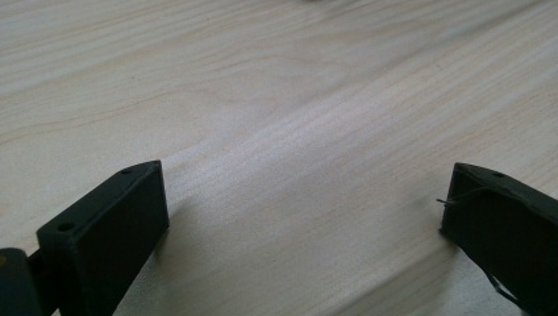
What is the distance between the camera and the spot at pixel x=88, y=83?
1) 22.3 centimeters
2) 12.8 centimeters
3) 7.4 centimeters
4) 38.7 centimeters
2) 12.8 centimeters

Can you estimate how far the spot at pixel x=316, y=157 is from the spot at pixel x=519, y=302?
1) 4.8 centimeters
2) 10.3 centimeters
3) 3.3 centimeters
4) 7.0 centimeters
4) 7.0 centimeters

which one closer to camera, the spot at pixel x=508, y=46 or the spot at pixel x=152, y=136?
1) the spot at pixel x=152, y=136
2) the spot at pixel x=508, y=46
1) the spot at pixel x=152, y=136

